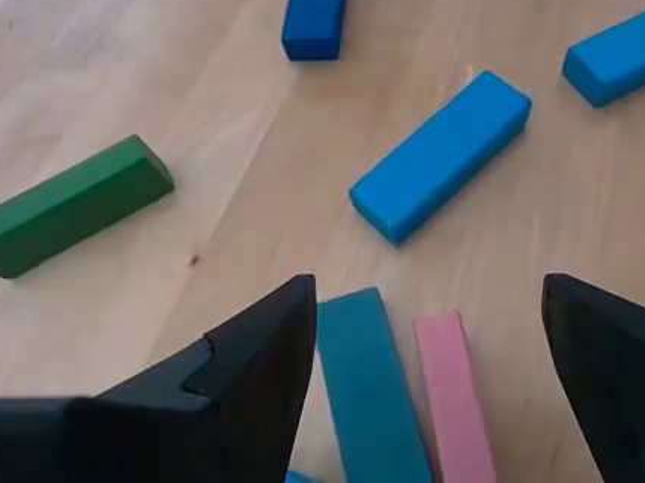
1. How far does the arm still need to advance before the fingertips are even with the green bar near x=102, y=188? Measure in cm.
7.9cm
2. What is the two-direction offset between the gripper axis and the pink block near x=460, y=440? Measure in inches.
0.5in to the right; 1.8in down
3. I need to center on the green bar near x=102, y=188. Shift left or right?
left
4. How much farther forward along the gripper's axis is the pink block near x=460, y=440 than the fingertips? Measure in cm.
0.5cm
